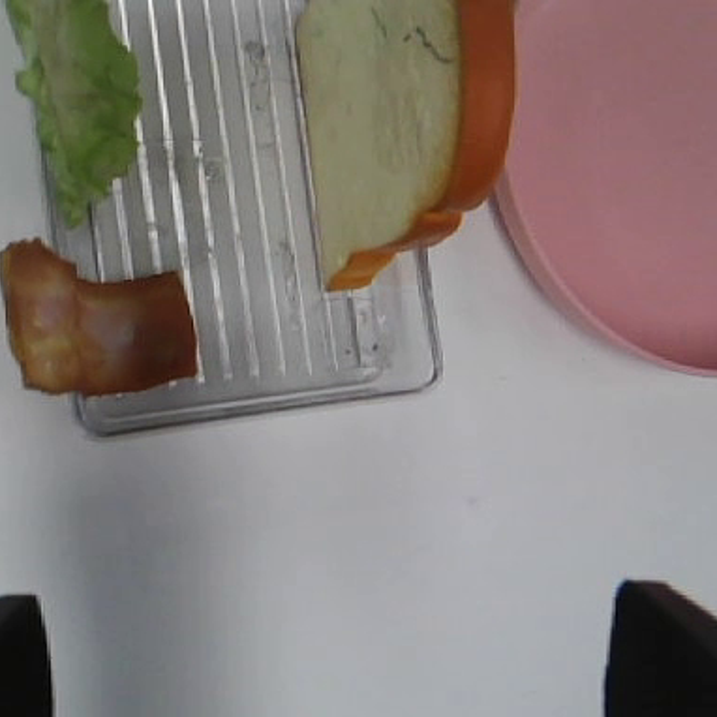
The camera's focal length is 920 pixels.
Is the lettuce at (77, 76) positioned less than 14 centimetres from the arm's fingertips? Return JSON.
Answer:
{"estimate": false}
